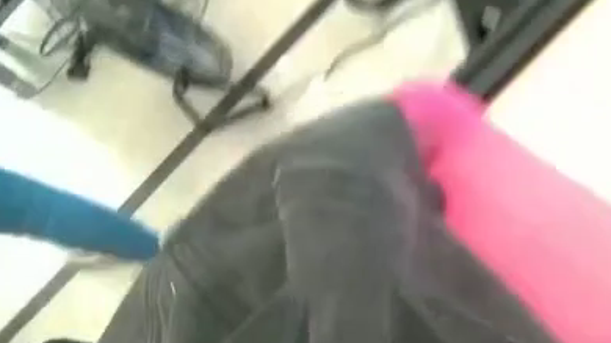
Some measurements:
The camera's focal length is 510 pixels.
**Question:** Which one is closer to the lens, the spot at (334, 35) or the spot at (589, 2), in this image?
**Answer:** The spot at (589, 2).

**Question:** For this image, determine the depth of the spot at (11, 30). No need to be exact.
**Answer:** 234 centimeters.

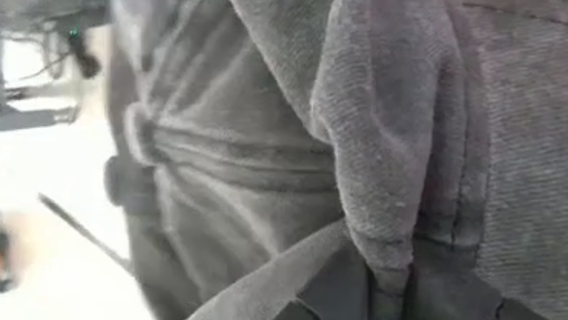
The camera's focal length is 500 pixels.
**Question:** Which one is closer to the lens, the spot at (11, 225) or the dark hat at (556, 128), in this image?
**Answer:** The dark hat at (556, 128).

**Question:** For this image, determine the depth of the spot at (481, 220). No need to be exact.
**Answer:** 10 centimeters.

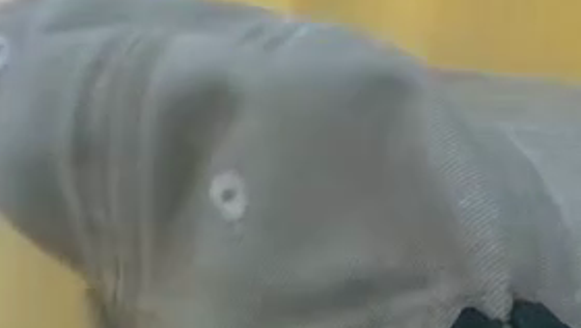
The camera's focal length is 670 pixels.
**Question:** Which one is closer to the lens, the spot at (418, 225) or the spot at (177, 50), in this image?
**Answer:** The spot at (418, 225).

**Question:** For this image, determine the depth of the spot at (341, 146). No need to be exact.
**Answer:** 12 centimeters.

